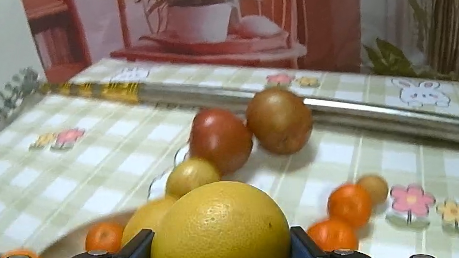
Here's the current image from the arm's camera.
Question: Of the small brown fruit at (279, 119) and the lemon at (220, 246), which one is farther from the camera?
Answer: small brown fruit

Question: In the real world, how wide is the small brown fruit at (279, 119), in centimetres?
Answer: 5.5

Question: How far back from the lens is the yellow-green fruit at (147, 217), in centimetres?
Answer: 23.4

